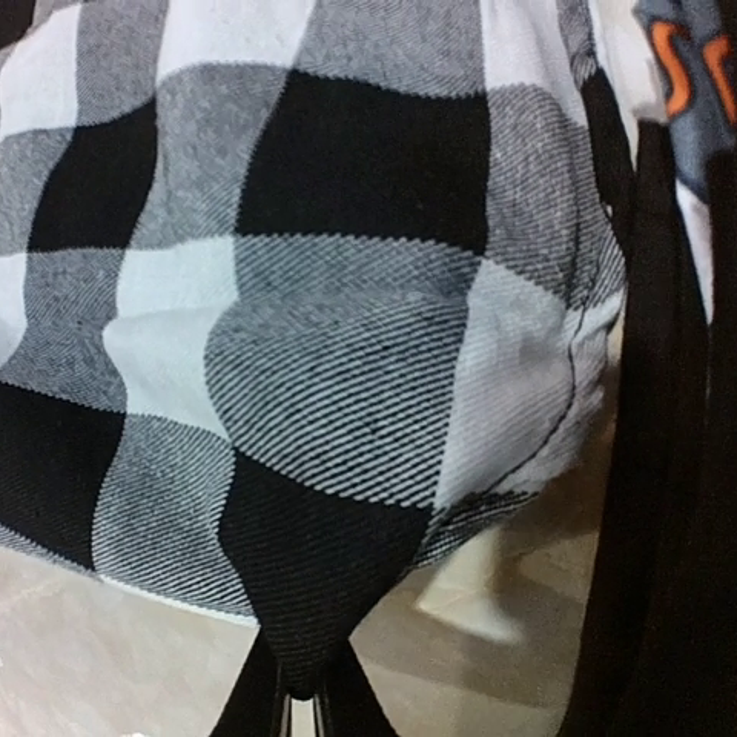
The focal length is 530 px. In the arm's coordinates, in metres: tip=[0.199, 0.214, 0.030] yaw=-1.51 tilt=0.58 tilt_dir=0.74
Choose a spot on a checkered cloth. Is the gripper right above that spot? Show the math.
Checkered cloth: at (218, 300)
Going straight down, the gripper lands at: (335, 595)
Gap right in the image: about -0.013 m
Gap up in the image: about 0.065 m
Image right, in the arm's axes = (cos(yaw), sin(yaw)) = (cos(-1.51), sin(-1.51)) = (0.061, -0.998)
Image up, in the arm's axes = (-sin(yaw), cos(yaw)) = (0.998, 0.061)
Move = gap right * image right + gap up * image up = -0.013 * (0.061, -0.998) + 0.065 * (0.998, 0.061) = (0.064, 0.017) m
Goal = tip + move = (0.199, 0.214) + (0.064, 0.017) = (0.263, 0.231) m
Distance to move = sqrt(0.064^2 + 0.017^2) = 0.066 m
Lined up (within 0.02 m)? 0.066 >= 0.02, so no
